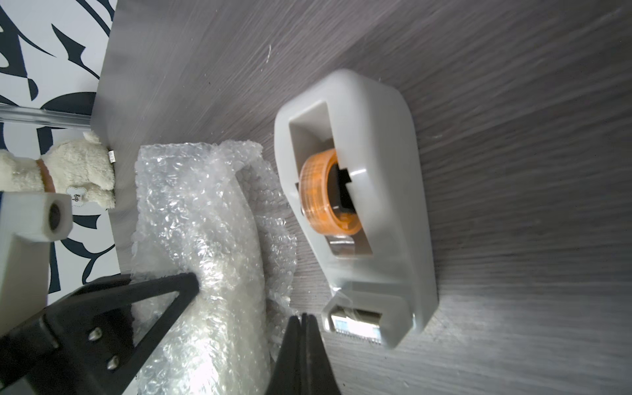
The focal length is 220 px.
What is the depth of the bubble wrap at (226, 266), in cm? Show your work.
Actual size ≈ 12.6 cm
Edge pixels: (131, 268), (295, 266)
Size in the image = √((295 - 131)² + (268 - 266)²) = 164 px
Depth = focal length · actual size / size in the image = 220 · 12.6 / 164 = 16.9 cm
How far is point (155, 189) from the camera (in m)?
0.163
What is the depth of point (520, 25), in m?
0.085
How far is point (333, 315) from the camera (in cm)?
11.1
